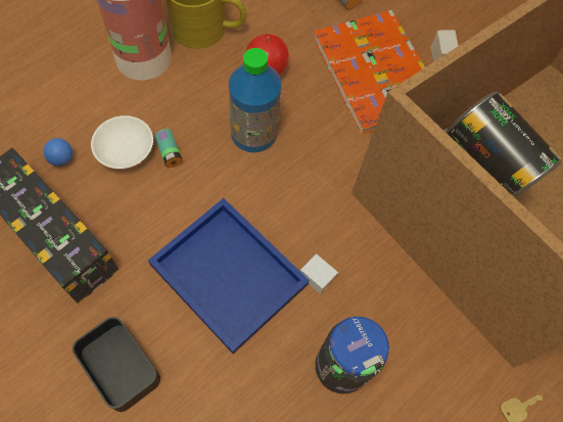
Distance of the block @ (319, 273) from camera < 100 centimetres?

yes

Find out if the key @ (517, 409) is farther than 120 centimetres from the camera

no

How far does point (40, 232) lie from the point of view of this shot? Use centimeters. Digits only.

66.5

Distance from camera to point (384, 80) minus distance to point (457, 59): what is it? Use centimeters. Digits only.

24.4

Give me the depth of point (508, 182). Use centimeters. Digits only.

64.8

Point (186, 312) or point (497, 220), farther from camera?

point (186, 312)

Work out how far point (282, 58) is from the camera's viewpoint. Use centimeters. Digits only.

83.4

